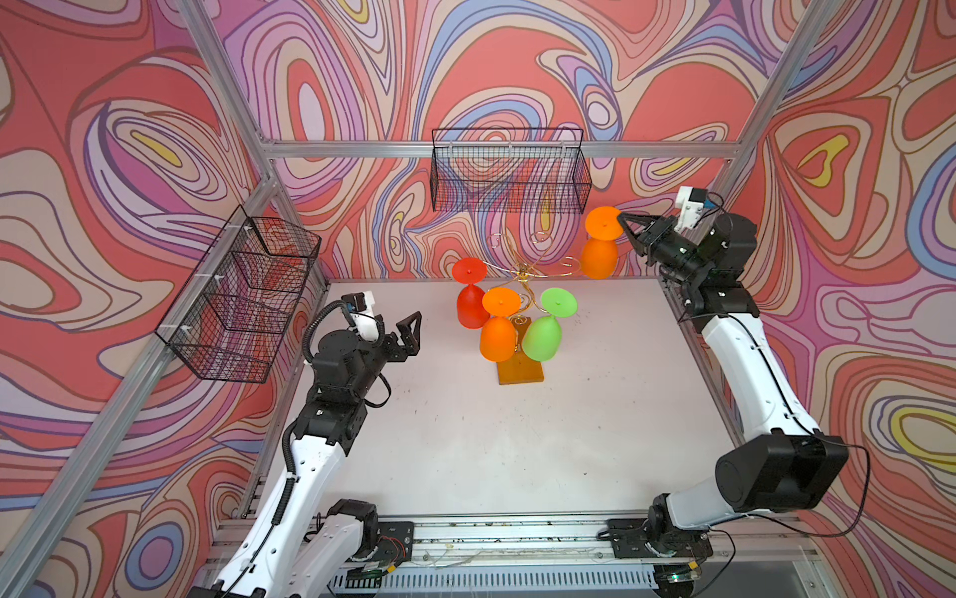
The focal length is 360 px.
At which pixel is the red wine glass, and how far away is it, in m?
(472, 271), 0.786 m
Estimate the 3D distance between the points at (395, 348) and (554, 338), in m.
0.349
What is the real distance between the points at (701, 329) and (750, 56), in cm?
68.7
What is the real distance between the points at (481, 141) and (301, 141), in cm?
45.5
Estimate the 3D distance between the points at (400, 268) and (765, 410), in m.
1.051
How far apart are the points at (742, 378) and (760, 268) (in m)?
0.547
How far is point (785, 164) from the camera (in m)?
0.816
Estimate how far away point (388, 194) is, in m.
1.049
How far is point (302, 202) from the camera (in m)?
1.043
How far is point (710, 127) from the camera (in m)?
0.922
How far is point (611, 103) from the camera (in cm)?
88.5
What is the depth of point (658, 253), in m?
0.646
